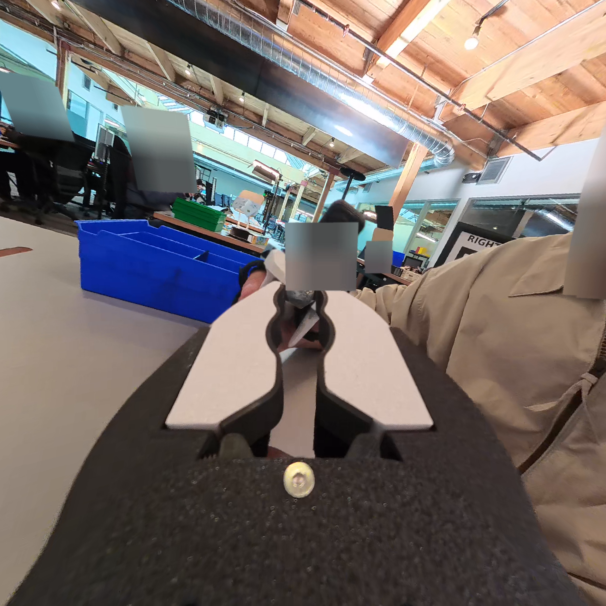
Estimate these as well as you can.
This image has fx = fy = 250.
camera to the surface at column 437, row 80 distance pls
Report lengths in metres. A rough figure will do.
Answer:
3.45 metres
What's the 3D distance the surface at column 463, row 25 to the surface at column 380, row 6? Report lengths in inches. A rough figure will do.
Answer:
36 inches
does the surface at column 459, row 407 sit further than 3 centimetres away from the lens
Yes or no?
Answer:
yes
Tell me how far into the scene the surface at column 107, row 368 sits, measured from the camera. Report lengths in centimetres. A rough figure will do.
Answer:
26 centimetres
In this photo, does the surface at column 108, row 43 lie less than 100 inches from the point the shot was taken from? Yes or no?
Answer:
no
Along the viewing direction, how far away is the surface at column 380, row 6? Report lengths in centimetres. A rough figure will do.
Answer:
279 centimetres
